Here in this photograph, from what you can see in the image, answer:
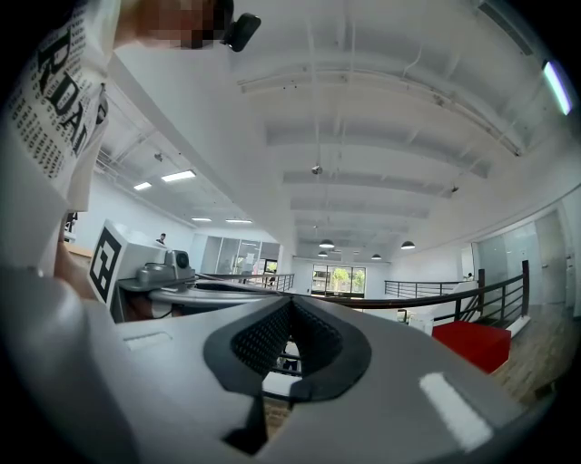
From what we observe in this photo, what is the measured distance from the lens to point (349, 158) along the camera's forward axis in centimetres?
274.0

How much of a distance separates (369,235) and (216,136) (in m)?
7.142

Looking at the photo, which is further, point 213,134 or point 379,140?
point 379,140

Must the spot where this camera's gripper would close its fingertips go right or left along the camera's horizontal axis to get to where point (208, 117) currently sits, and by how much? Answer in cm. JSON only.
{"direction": "left", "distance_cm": 86.8}

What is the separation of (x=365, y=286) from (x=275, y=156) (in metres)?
7.529

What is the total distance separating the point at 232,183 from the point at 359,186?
3144 mm

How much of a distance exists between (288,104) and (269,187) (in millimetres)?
1759

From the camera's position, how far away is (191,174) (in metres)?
2.399

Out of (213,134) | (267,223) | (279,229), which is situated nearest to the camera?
(213,134)

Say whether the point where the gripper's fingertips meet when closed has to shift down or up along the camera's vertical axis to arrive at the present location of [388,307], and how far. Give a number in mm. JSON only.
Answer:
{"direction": "down", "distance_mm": 624}

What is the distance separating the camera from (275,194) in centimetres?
358.3

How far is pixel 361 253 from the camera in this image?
7.059 m

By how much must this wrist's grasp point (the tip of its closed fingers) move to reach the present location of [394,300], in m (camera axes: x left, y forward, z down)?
(-0.881, 0.847, 0.565)

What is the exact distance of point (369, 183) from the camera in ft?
10.910

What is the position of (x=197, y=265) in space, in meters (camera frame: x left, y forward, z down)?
(4.896, 6.039, 1.869)

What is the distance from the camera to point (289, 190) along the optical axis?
14.338 feet

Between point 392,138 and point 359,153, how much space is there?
2.507ft

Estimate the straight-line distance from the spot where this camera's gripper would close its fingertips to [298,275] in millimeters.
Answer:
7702

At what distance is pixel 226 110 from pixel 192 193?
16.942ft

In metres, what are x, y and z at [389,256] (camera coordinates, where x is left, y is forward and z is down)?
(-5.385, 6.682, 1.542)

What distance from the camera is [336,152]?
2653mm

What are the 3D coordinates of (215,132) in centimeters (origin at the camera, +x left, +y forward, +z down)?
(86.0, 120.8, -107.0)

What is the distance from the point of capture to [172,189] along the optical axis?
4734mm

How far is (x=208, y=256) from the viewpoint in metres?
6.173

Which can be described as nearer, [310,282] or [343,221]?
[343,221]

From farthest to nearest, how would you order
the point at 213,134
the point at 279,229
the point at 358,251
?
1. the point at 358,251
2. the point at 279,229
3. the point at 213,134

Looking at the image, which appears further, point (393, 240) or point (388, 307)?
point (393, 240)
